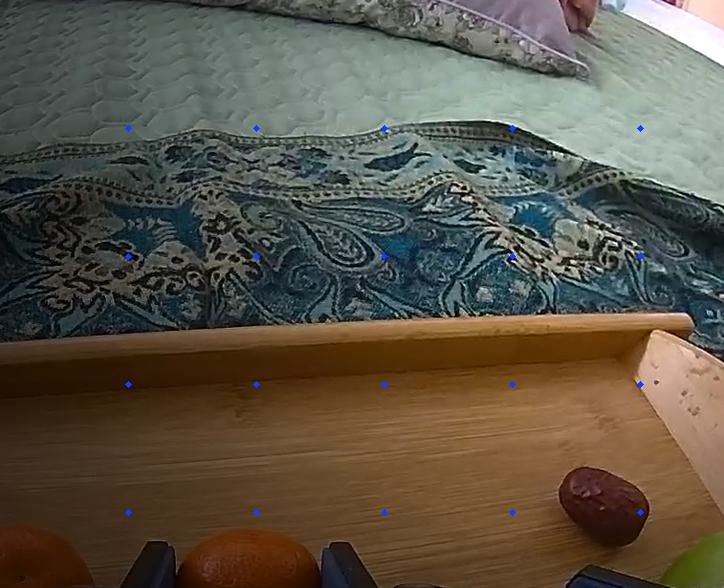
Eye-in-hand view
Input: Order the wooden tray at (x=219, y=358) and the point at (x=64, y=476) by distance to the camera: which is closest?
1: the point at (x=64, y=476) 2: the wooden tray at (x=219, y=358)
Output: 1
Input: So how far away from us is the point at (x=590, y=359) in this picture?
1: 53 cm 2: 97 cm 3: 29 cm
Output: 3
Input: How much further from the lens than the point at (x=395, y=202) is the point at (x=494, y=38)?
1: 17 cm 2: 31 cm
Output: 2
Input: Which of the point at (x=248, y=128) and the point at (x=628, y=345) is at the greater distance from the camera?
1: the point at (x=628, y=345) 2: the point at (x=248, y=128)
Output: 2
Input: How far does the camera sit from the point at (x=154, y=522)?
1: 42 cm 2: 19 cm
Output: 2
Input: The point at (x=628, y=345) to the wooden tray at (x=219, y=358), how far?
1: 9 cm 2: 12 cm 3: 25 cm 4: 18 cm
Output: 4
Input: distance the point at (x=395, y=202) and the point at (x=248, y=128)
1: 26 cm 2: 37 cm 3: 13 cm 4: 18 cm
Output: 3
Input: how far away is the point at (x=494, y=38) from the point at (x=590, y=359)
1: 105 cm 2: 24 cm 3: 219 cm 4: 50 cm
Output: 4
